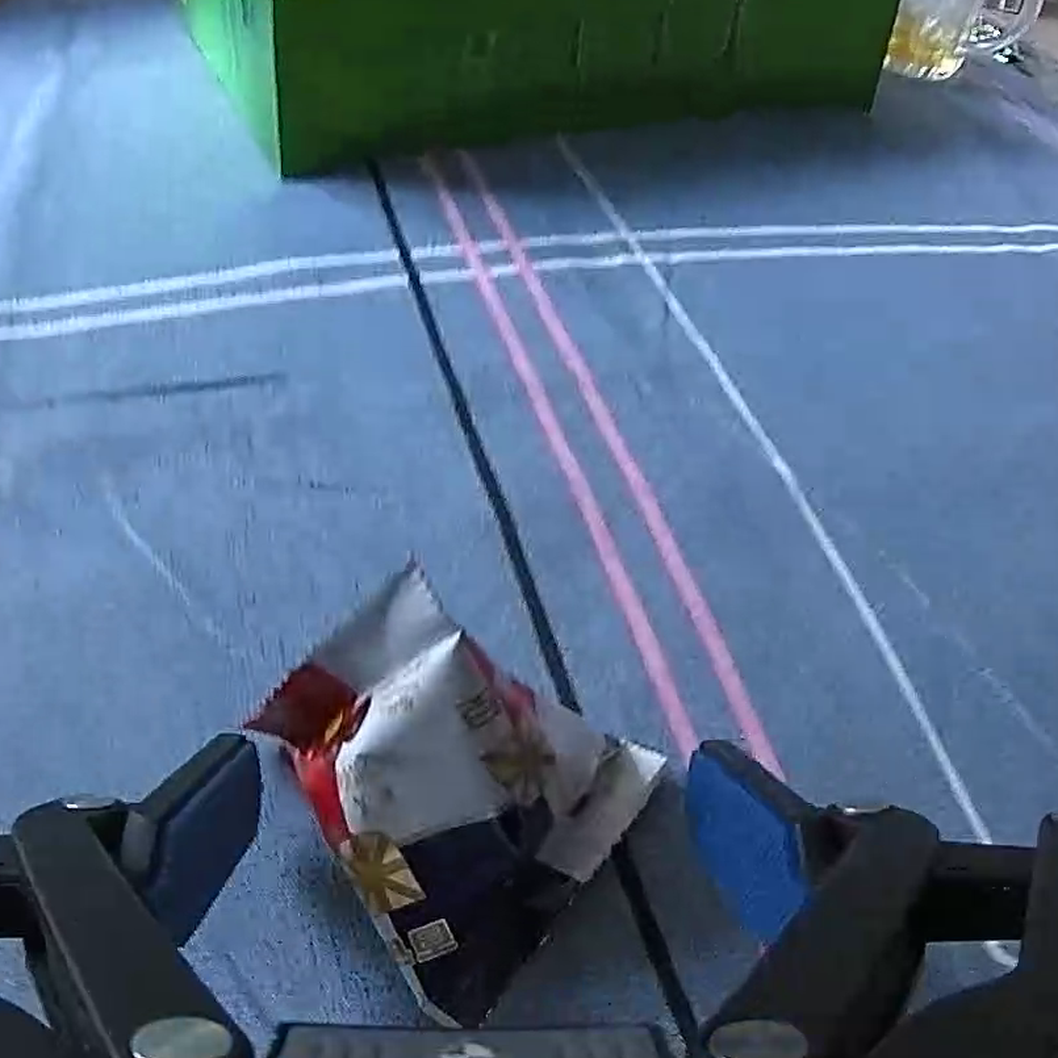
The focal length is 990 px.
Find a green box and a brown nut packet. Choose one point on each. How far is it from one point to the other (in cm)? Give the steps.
Green box: at (338, 76), depth ≈ 29.3 cm
Brown nut packet: at (469, 799), depth ≈ 13.7 cm
Difference across the image ≈ 18.8 cm
Depth difference = 29.3 - 13.7 = 15.6 cm
Total distance = √(difference across the image² + depth difference²) = √(18.8² + 15.6²) = 24.4 cm
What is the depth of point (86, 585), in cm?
19.7
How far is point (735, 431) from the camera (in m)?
0.241
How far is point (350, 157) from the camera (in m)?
0.317
